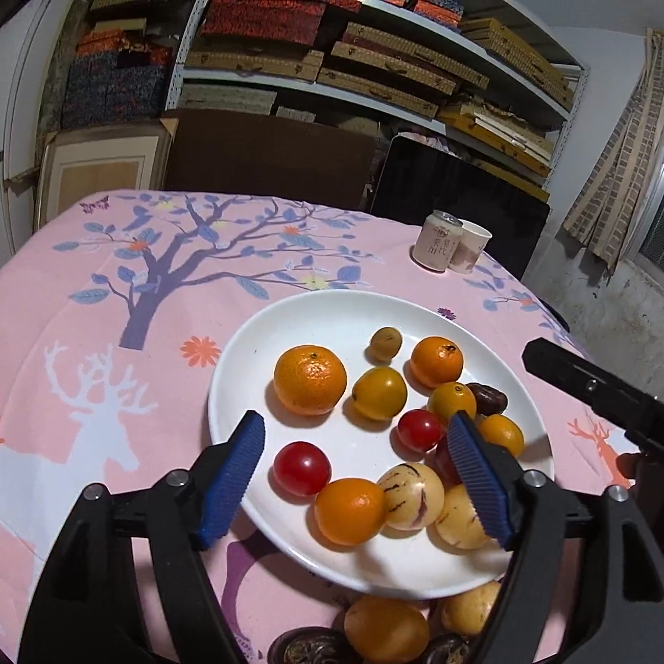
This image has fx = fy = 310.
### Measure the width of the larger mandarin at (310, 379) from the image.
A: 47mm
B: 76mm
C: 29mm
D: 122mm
A: 47mm

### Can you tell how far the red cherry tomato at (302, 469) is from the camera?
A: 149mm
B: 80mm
A: 149mm

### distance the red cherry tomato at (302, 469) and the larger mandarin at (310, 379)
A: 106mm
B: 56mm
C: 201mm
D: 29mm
B: 56mm

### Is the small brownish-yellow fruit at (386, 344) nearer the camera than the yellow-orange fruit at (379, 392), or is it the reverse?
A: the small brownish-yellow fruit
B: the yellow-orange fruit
B: the yellow-orange fruit

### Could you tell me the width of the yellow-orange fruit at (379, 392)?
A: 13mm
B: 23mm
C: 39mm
C: 39mm

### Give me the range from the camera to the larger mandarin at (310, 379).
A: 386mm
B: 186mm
B: 186mm

